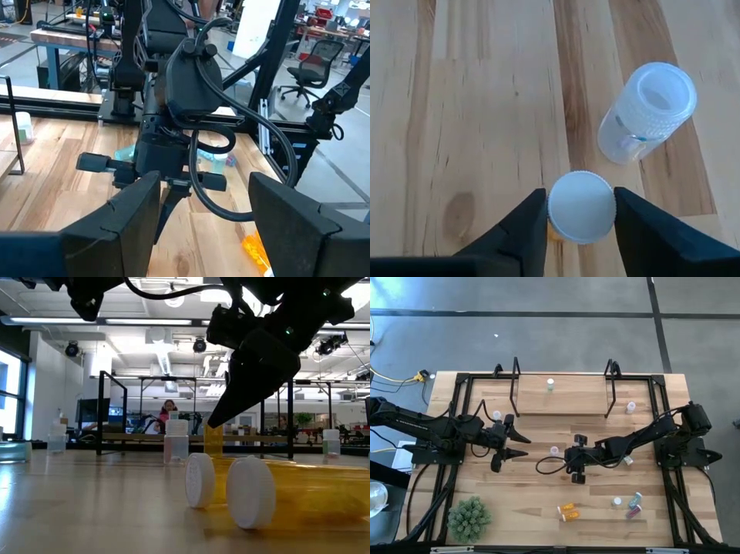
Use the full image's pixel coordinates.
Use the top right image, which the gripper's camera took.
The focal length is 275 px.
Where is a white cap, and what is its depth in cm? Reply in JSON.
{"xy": [580, 207], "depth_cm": 10.0}
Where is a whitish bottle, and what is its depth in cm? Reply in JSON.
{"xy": [646, 113], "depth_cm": 11.9}
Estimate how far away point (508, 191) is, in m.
0.16
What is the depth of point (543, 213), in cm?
8.7
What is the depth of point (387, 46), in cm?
18.7
